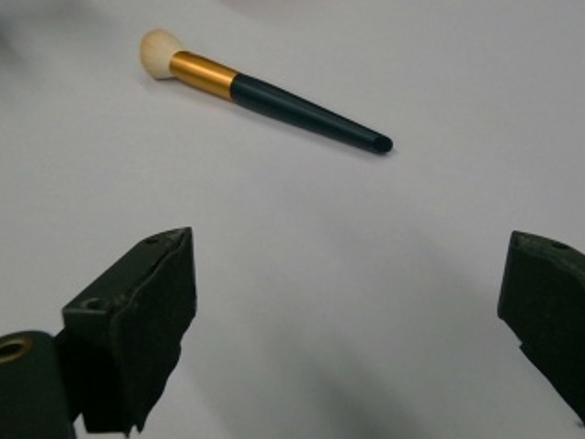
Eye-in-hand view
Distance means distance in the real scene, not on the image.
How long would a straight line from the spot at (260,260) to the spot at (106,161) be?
Looks like 0.114 m.
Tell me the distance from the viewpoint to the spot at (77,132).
0.245 m from the camera.
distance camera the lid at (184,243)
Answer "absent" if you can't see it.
absent
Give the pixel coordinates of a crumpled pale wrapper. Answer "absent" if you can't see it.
absent
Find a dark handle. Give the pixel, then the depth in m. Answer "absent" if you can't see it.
(309,112), 0.218 m
